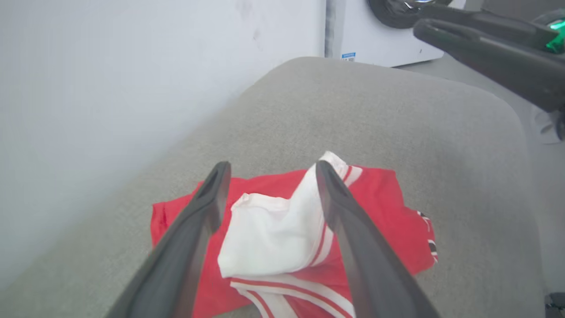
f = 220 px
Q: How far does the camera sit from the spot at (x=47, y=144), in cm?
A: Roughly 36.0 centimetres from the viewpoint.
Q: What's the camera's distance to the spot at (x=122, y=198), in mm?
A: Somewhere near 304 millimetres.
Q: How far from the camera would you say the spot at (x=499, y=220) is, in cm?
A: Looks like 24.2 centimetres.
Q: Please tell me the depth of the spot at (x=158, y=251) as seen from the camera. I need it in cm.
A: Its depth is about 6.2 centimetres.
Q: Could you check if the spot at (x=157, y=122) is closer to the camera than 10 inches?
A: nope
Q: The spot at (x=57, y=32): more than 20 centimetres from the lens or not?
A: yep
